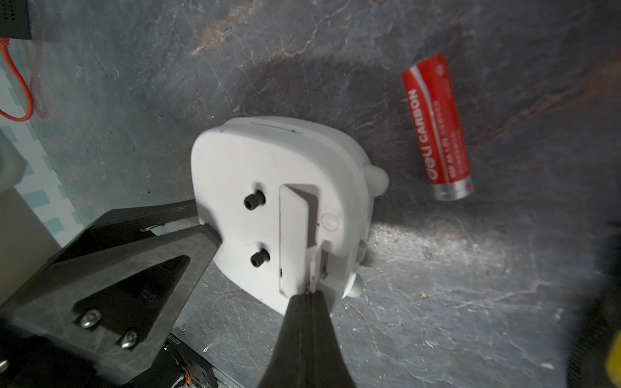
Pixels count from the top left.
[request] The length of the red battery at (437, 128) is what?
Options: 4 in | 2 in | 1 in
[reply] 2 in
